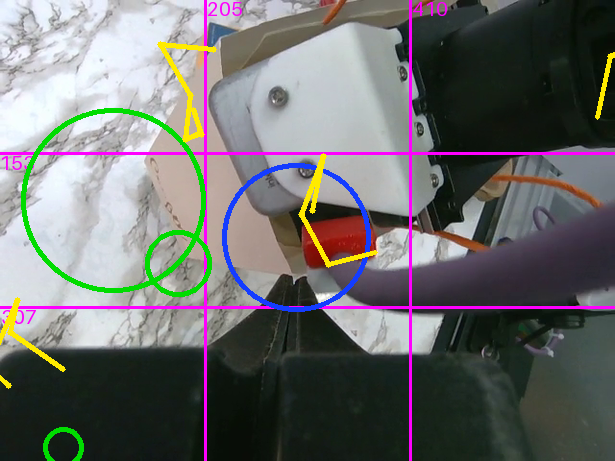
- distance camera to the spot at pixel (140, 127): 433 millimetres
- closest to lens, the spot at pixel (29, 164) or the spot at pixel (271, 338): the spot at pixel (271, 338)
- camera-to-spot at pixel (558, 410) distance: 541 millimetres
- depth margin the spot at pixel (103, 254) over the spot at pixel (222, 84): 282 millimetres
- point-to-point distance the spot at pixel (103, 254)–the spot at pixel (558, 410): 638 millimetres
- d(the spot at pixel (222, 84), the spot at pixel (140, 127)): 383 millimetres
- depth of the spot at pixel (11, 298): 344 millimetres
